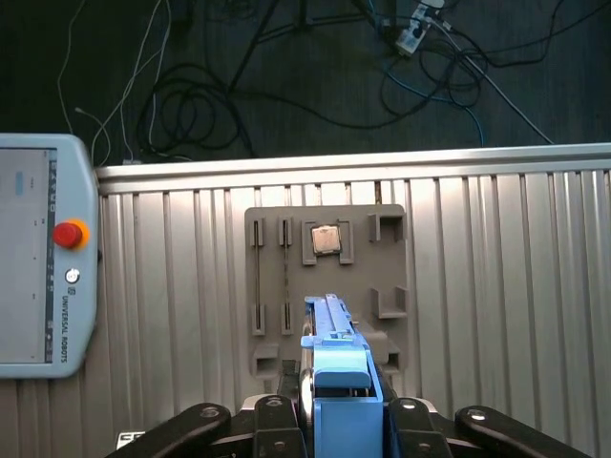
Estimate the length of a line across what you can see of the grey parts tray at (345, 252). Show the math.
Physical size ≈ 19.8 cm
Edge pixels: (248, 294), (404, 289)
Size in the image = √((404 − 248)² + (294 − 289)²) = 156 px
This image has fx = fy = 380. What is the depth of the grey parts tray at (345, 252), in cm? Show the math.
Distance from the camera = focal length × physical size / size in the image = 380 × 19.8 / 156 = 48.2 cm
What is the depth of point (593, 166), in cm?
51.2
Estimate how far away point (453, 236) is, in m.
0.505
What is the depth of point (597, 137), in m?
1.360
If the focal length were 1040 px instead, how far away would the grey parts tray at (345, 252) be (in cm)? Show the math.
Distance from the camera = focal length × physical size / size in the image = 1040 × 19.8 / 156 = 132.0 cm
